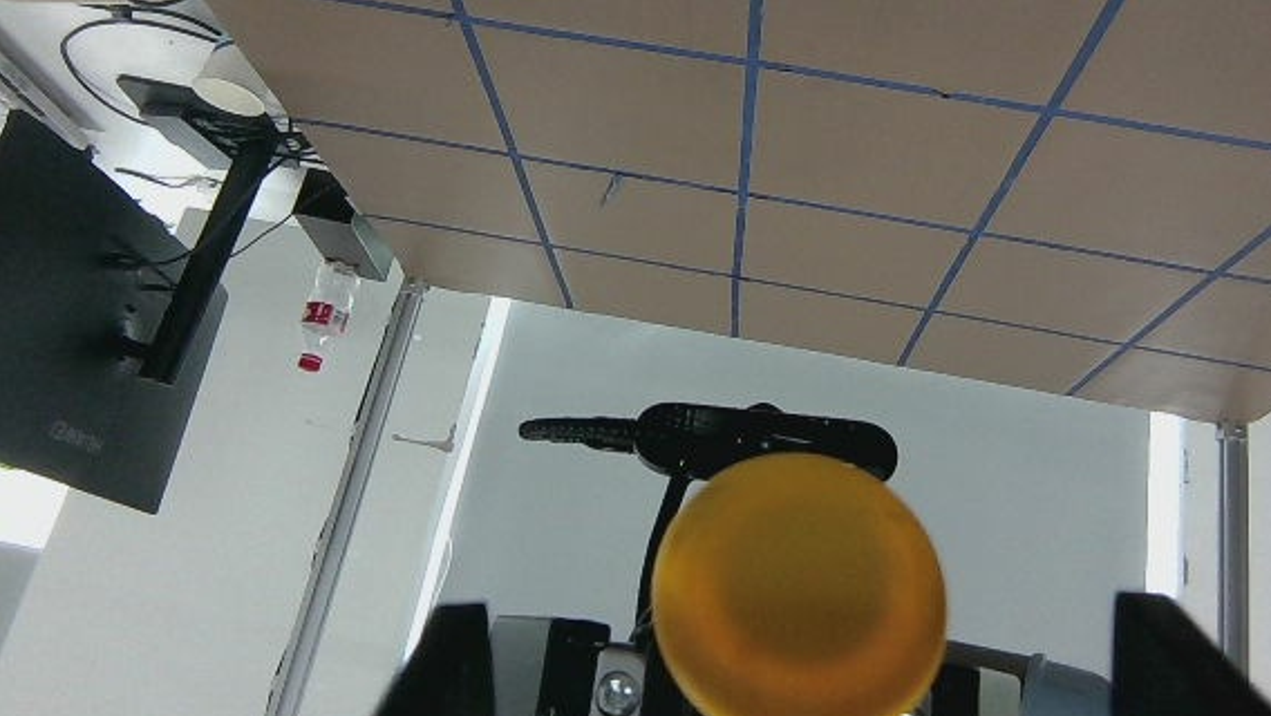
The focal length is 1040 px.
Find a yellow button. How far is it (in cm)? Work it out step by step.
Pixel: (799, 600)
Edges: (652, 605), (945, 605)
Apparent size = 945 - 652 = 293 px
True size ~ 6.4 cm
Depth = focal length * true size / apparent size = 1040 * 6.4 / 293 = 22.7 cm
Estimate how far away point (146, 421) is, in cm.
129.8
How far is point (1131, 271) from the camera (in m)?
1.077
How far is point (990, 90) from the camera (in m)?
0.817
